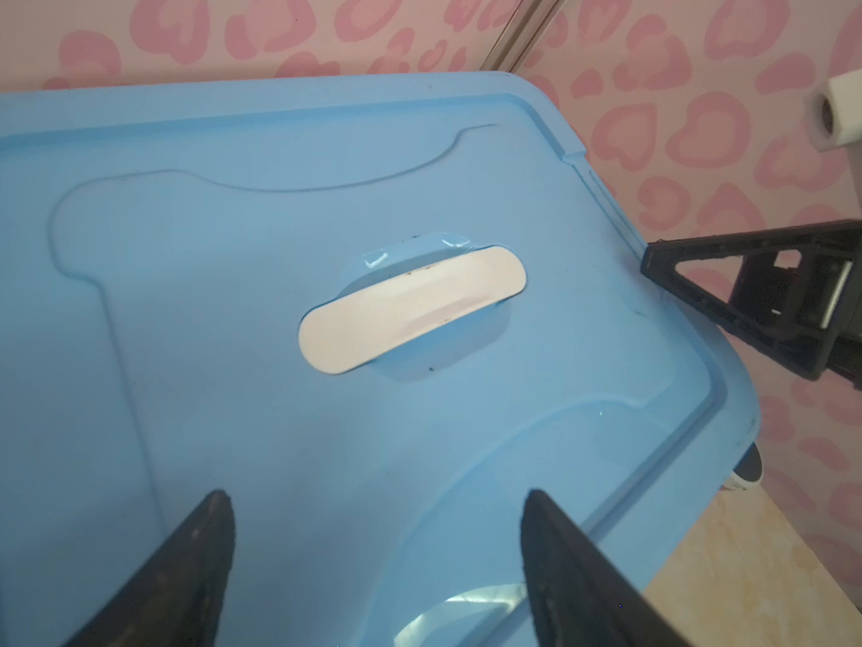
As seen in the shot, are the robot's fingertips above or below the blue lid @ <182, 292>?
In the shot, the robot's fingertips are below the blue lid @ <182, 292>.
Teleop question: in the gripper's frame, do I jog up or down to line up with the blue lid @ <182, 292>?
You'd move up.
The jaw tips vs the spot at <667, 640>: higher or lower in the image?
The jaw tips are higher in the image.
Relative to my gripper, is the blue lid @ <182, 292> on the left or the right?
Pretty sure it's left.
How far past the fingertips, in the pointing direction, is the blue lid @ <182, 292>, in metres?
About 0.061 metres.
